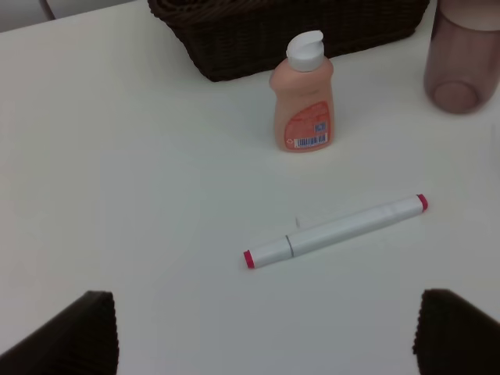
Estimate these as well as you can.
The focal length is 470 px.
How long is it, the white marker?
roughly 156 millimeters

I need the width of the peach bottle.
roughly 48 millimeters

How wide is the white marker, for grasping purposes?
roughly 17 millimeters

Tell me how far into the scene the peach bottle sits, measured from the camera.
roughly 395 millimeters

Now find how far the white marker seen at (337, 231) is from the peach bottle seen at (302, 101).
roughly 111 millimeters

